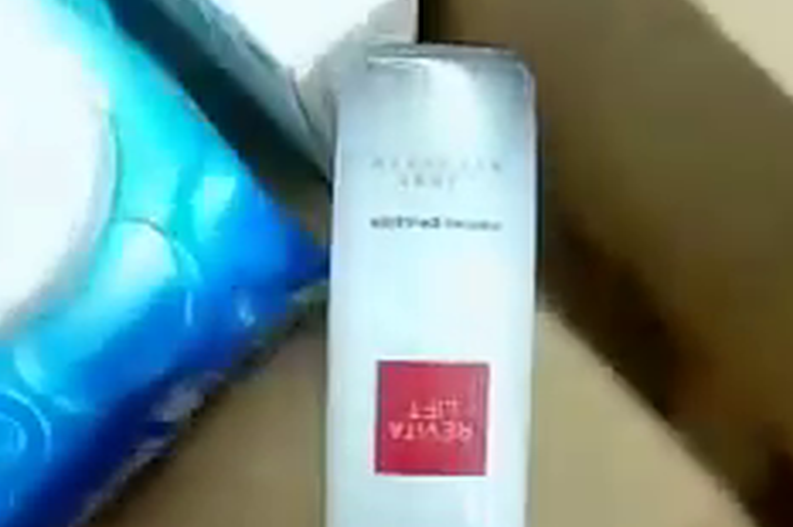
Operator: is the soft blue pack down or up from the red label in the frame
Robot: up
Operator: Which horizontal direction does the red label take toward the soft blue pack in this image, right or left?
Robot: left
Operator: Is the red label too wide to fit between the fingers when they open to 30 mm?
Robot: nope
